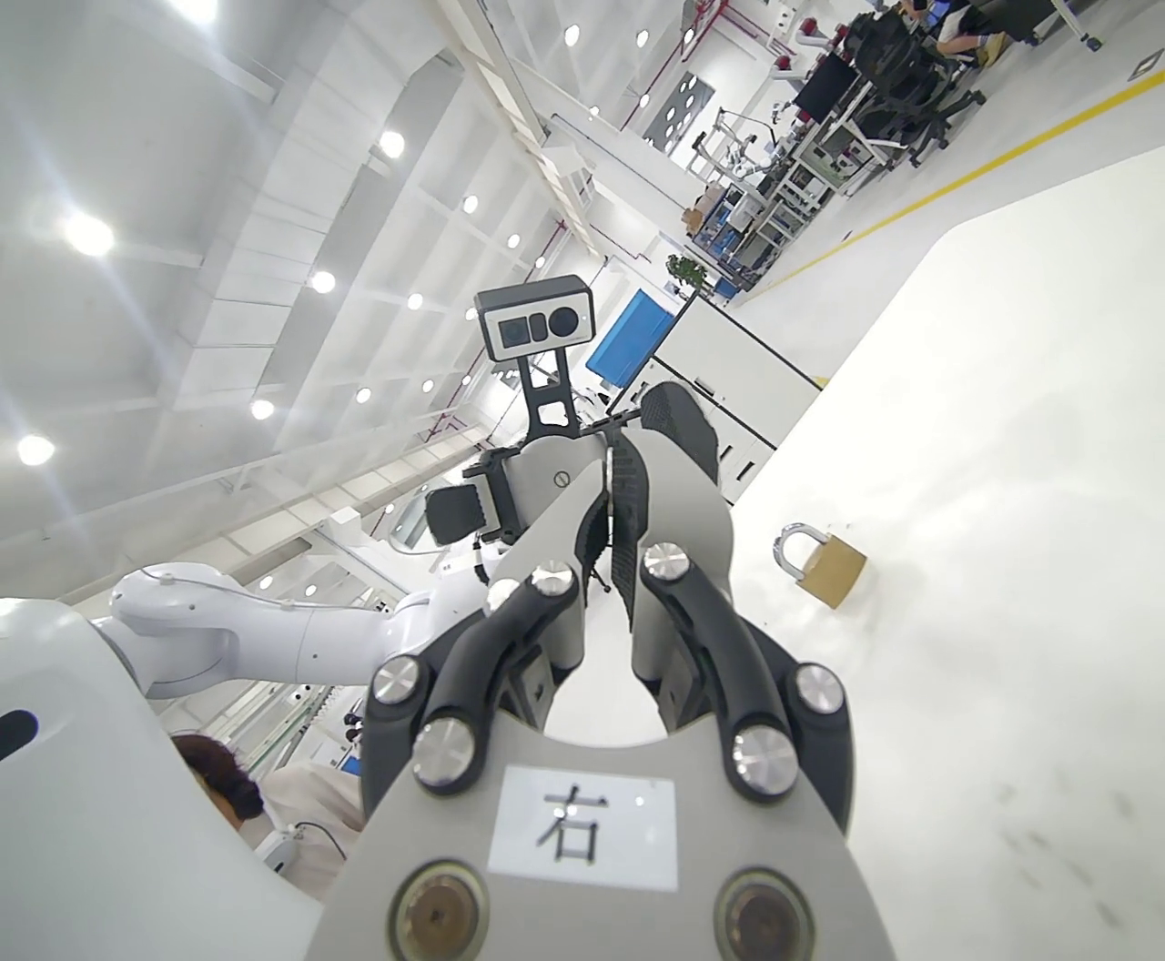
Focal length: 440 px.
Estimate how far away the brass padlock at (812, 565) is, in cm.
30.8
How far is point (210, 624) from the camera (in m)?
0.433
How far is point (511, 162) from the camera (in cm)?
451.9
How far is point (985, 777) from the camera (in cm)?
15.9
